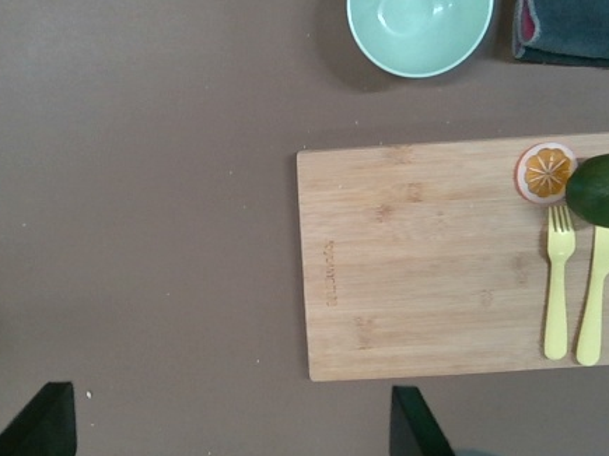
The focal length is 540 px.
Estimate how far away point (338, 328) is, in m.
0.543
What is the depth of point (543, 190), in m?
0.503
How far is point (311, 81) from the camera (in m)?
0.506
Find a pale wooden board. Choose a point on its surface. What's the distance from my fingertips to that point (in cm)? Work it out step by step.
Where the fingertips would meet: at (237, 399), depth ≈ 16.4 cm
Pale wooden board: at (424, 248), depth ≈ 52.2 cm
Ahead = object depth - fingertip depth = 52.2 - 16.4 = 35.8 cm
Right of the fingertips ≈ 15.7 cm
Down from the fingertips ≈ -1.5 cm
Straight-line distance = sqrt(ahead^2 + right^2 + down^2) = sqrt(35.8^2 + 15.7^2 + (-1.5)^2) = 39.1 cm
